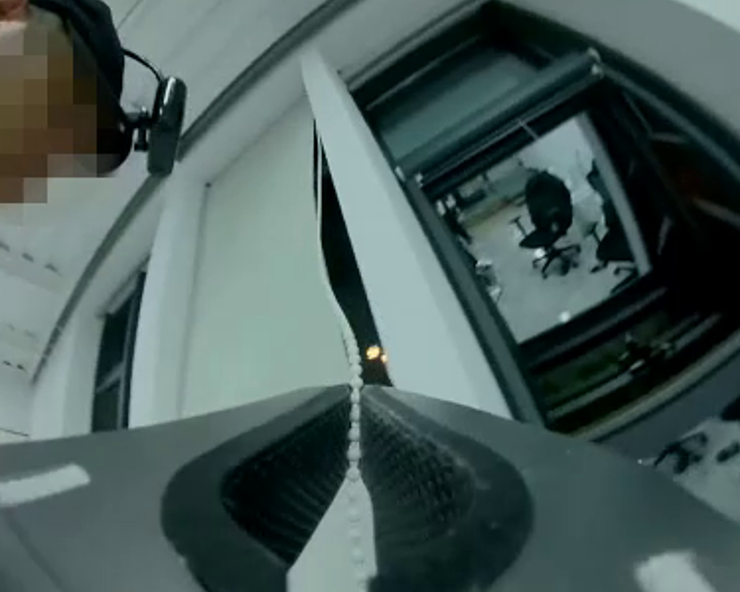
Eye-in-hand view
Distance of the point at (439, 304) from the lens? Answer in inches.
14.5 in
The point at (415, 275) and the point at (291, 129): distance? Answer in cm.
93.4 cm
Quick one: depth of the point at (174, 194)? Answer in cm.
115.0 cm
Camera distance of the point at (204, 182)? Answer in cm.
124.7 cm
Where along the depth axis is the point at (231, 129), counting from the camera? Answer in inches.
42.8 in
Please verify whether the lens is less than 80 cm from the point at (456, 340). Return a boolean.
true
